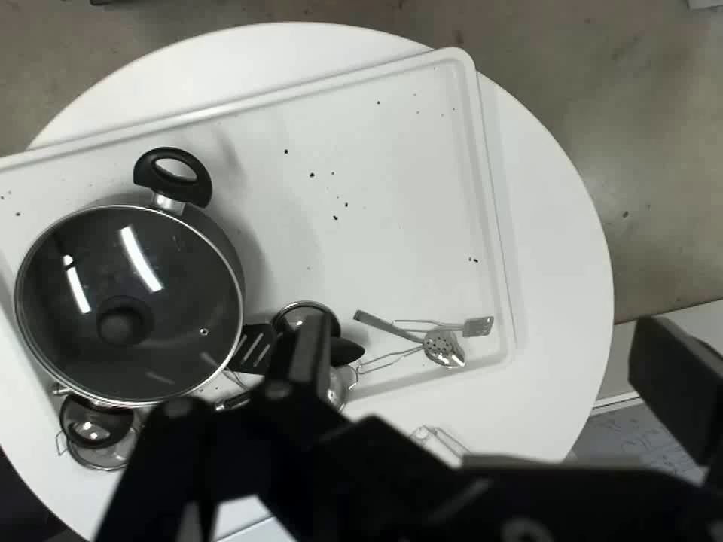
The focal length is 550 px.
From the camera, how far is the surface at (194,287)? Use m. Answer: About 0.701 m.
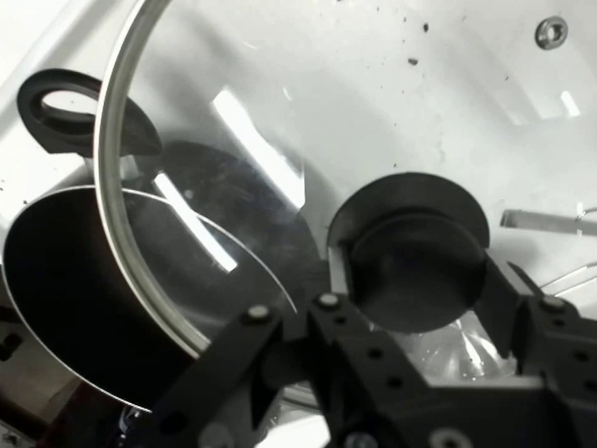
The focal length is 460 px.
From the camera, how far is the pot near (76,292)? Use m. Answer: About 0.475 m.
